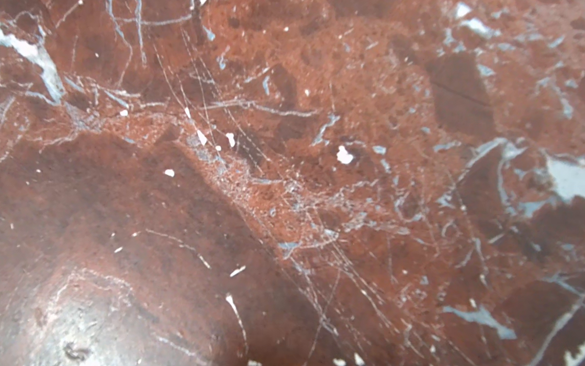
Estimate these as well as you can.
Input: Looking at this photo, what's the depth of the point at (564, 194)? Use cm.
Output: about 13.1 centimetres
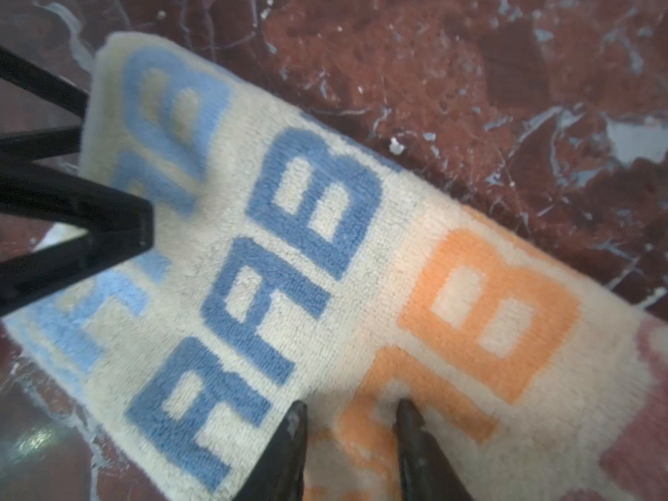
Input: Looking at this photo, what's the depth of the point at (27, 435)? Use cm.
Output: about 15.3 centimetres
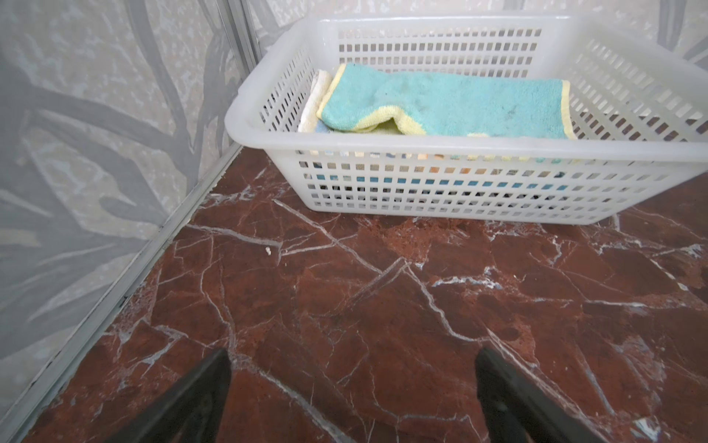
Input: Looking at this photo, what's the depth of the point at (544, 340)? Use cm.
Output: about 17.8 centimetres
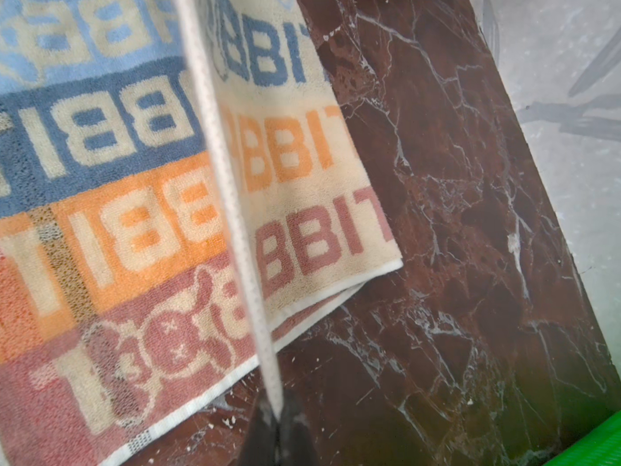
Input: Looking at this photo, what's the depth of the point at (347, 380)? Use cm.
Output: about 21.7 centimetres
